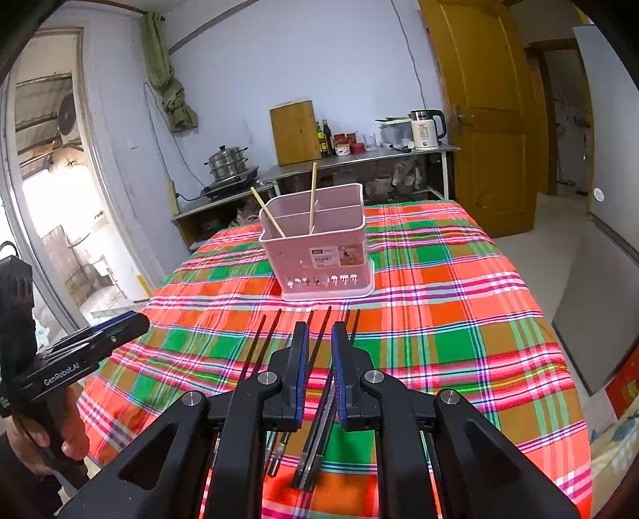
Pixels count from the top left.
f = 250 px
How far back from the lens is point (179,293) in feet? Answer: 1.6 feet.
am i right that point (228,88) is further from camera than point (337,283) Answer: Yes.
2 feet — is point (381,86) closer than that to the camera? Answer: No.
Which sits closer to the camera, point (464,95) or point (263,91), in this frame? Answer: Point (464,95).
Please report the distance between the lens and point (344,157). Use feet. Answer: 4.8 feet.
